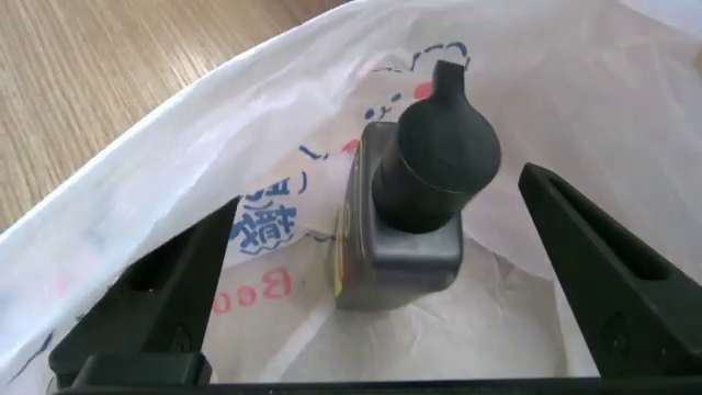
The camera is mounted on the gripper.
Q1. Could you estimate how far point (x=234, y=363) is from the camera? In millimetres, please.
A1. 167 mm from the camera.

